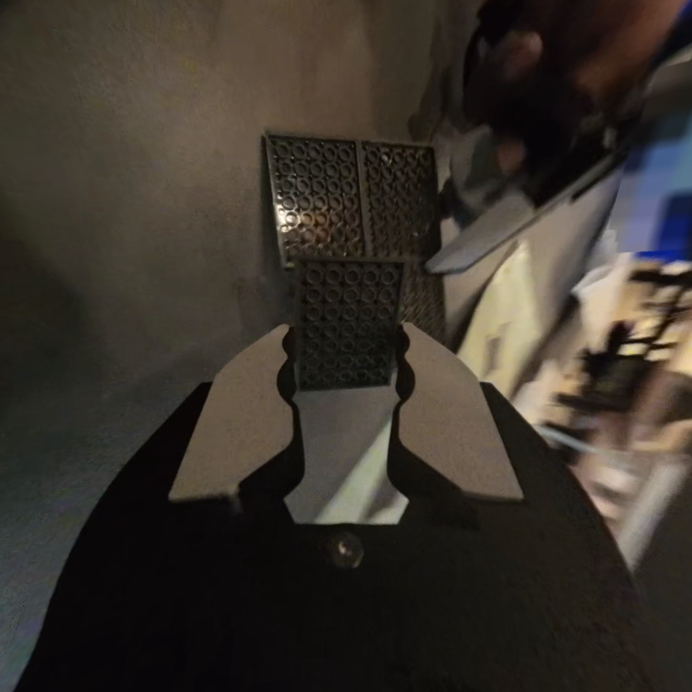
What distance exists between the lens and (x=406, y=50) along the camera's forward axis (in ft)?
0.567

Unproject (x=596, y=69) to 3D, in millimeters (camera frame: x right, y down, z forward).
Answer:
(110, -121, 128)

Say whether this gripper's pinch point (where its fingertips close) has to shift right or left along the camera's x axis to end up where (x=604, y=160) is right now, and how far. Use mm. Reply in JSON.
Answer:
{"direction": "right", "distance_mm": 111}

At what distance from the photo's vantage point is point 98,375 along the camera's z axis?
0.439 feet

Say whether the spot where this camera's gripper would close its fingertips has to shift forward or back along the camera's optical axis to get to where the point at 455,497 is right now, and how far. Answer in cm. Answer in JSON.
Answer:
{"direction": "back", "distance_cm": 8.2}

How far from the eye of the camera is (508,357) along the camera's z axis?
1.241 ft

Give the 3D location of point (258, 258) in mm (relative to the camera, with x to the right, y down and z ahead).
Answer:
(-48, -48, 160)

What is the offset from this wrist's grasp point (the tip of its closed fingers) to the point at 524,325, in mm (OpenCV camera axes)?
(234, -18, 238)

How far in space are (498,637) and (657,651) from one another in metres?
0.510

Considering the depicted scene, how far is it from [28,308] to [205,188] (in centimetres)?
8.6

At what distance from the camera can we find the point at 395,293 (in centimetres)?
13.3

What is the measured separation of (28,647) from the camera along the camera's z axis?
152 mm

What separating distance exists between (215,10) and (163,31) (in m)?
0.024

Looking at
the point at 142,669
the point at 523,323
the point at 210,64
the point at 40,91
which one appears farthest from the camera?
the point at 523,323

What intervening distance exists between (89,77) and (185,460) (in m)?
0.142

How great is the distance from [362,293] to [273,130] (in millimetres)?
95

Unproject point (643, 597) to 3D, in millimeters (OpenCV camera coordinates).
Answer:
(338, 285, 329)

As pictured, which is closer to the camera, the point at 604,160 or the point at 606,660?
the point at 606,660

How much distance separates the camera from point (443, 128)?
0.207m

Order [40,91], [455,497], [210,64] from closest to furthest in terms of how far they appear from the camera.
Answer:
[455,497], [40,91], [210,64]

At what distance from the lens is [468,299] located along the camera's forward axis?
0.951ft

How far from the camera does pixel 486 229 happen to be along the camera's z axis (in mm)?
149

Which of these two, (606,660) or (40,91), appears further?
(40,91)

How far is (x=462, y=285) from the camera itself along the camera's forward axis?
278 millimetres

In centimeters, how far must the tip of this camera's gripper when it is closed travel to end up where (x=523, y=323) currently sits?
32.9

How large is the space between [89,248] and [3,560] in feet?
0.491
